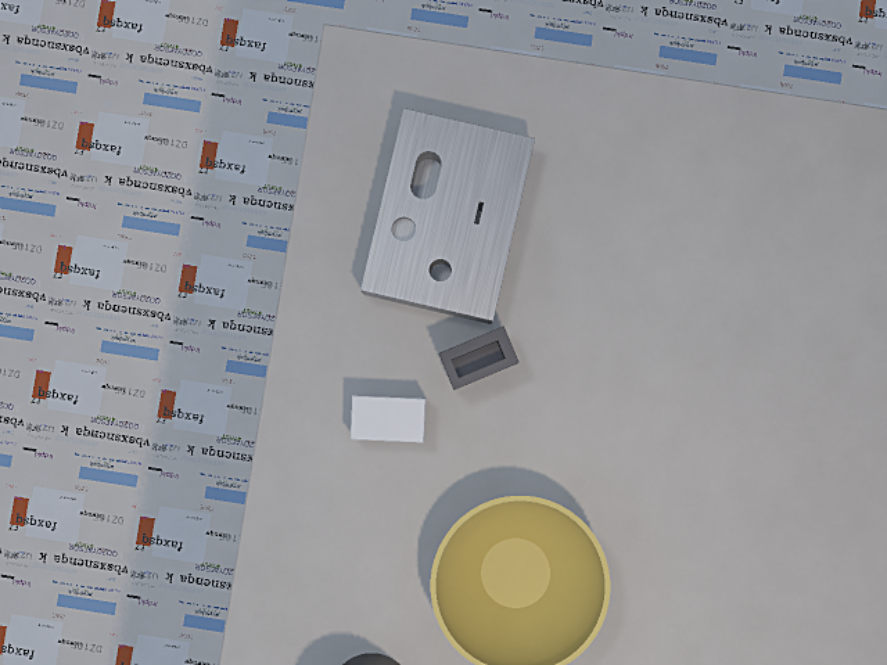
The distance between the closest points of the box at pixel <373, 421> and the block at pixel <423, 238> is 8.1 centimetres.
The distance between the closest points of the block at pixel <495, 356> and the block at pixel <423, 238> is 0.8 centimetres.
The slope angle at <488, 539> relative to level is 44°.
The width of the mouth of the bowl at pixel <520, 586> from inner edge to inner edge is 14.6 centimetres.
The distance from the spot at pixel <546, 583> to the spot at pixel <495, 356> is 21.9 centimetres.
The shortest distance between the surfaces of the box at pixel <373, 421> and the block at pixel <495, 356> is 2.6 centimetres.
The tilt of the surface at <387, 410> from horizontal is 0°.
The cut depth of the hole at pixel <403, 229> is 1.1 centimetres.
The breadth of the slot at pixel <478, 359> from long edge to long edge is 1.8 centimetres.
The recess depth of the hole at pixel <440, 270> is 4.0 centimetres.
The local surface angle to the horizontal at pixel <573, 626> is 61°.
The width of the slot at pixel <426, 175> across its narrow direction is 2.4 centimetres.
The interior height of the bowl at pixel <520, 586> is 6.8 centimetres.
